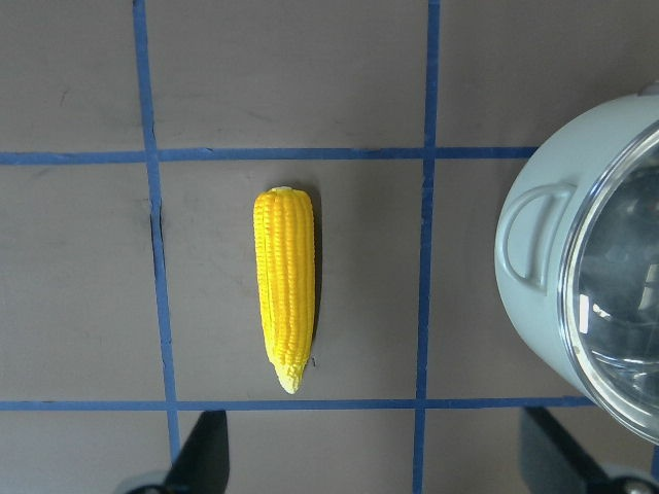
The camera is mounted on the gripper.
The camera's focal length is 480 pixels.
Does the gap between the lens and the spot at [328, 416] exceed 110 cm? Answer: No
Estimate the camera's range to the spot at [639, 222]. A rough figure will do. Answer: The camera depth at the spot at [639, 222] is 38 cm.
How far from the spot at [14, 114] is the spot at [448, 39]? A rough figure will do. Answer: The spot at [14, 114] lies at a distance from the spot at [448, 39] of about 37 cm.
